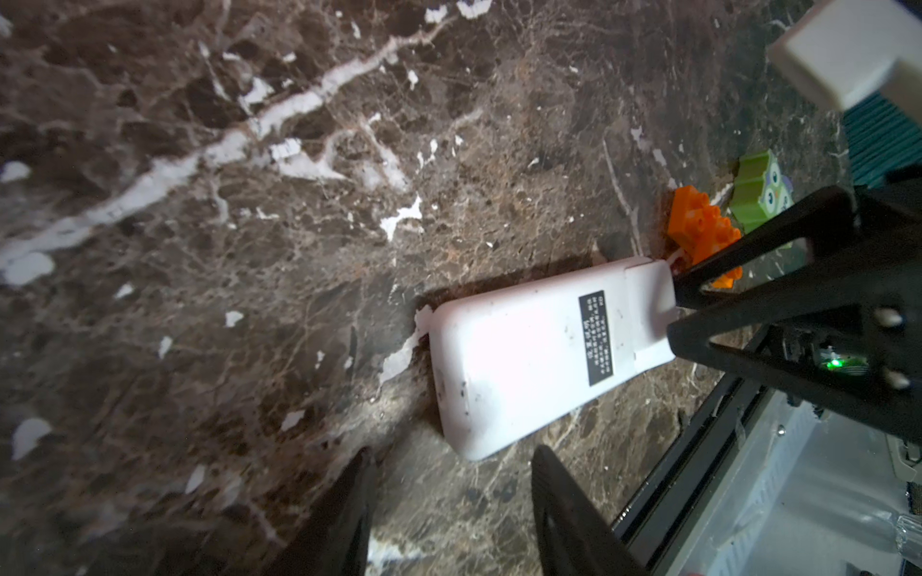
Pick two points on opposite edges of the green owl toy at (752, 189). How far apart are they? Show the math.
True size ≈ 4.9 cm
Endpoints: (727, 206), (780, 172)
Size in the image = √((780 − 727)² + (206 − 172)²) = 63 px
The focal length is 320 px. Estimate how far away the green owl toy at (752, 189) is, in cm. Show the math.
Distance = focal length × true size ÷ size in the image = 320 × 4.9 ÷ 63 = 24.9 cm
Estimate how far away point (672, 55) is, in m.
0.214
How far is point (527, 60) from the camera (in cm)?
15.1
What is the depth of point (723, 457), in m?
0.233
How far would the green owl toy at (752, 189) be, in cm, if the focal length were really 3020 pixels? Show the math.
Distance = focal length × true size ÷ size in the image = 3020 × 4.9 ÷ 63 = 234.9 cm
